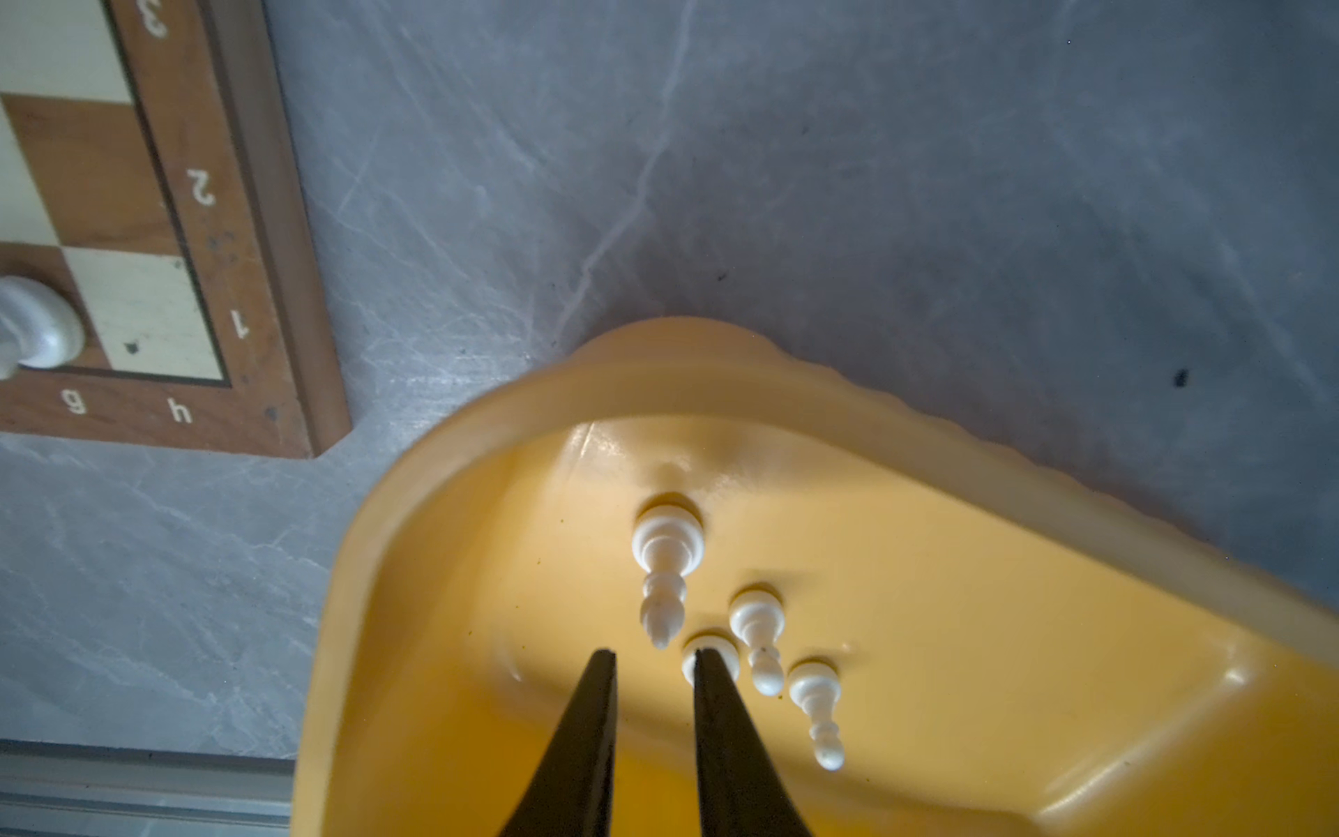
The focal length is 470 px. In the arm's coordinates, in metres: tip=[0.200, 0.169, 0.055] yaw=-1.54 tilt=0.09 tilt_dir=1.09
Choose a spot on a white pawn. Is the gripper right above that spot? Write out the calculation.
White pawn: pixel (816, 687)
Spot straight below the gripper: (652, 625)
Error right in the image ~ 0.049 m
Error up in the image ~ -0.048 m
Image right, in the arm's axes = (cos(yaw), sin(yaw)) = (cos(-1.54), sin(-1.54)) = (0.031, -1.000)
Image up, in the arm's axes = (-sin(yaw), cos(yaw)) = (1.000, 0.031)
Move = error right * image right + error up * image up = 0.049 * (0.031, -1.000) + (-0.048) * (1.000, 0.031) = (-0.046, -0.050) m
New position = tip + move = (0.200, 0.169) + (-0.046, -0.050) = (0.154, 0.119) m
Length of the move = sqrt((-0.046)**2 + (-0.050)**2) = 0.068 m
Lined up (within 0.02 m)? 0.068 >= 0.02, so no
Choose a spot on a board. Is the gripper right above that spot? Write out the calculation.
Board: pixel (150, 193)
Spot straight below the gripper: (652, 625)
Error right in the image ~ -0.098 m
Error up in the image ~ 0.083 m
Image right, in the arm's axes = (cos(yaw), sin(yaw)) = (cos(-1.54), sin(-1.54)) = (0.031, -1.000)
Image up, in the arm's axes = (-sin(yaw), cos(yaw)) = (1.000, 0.031)
Move = error right * image right + error up * image up = -0.098 * (0.031, -1.000) + 0.083 * (1.000, 0.031) = (0.080, 0.101) m
New position = tip + move = (0.200, 0.169) + (0.080, 0.101) = (0.280, 0.270) m
Length of the move = sqrt(0.080**2 + 0.101**2) = 0.129 m
Lined up (within 0.02 m)? 0.129 >= 0.02, so no
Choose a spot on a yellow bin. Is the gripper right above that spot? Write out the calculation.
Yellow bin: pixel (1085, 681)
Spot straight below the gripper: (652, 625)
Error right in the image ~ 0.133 m
Error up in the image ~ -0.048 m
Image right, in the arm's axes = (cos(yaw), sin(yaw)) = (cos(-1.54), sin(-1.54)) = (0.031, -1.000)
Image up, in the arm's axes = (-sin(yaw), cos(yaw)) = (1.000, 0.031)
Move = error right * image right + error up * image up = 0.133 * (0.031, -1.000) + (-0.048) * (1.000, 0.031) = (-0.044, -0.134) m
New position = tip + move = (0.200, 0.169) + (-0.044, -0.134) = (0.156, 0.035) m
Length of the move = sqrt((-0.044)**2 + (-0.134)**2) = 0.141 m
Lined up (within 0.02 m)? 0.141 >= 0.02, so no
